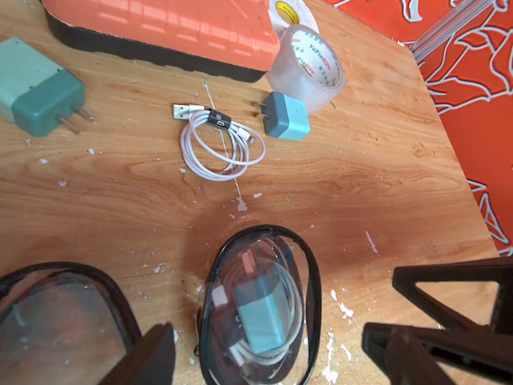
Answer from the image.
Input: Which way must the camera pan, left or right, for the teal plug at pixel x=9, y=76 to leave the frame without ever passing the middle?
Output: right
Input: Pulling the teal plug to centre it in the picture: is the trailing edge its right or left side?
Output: left
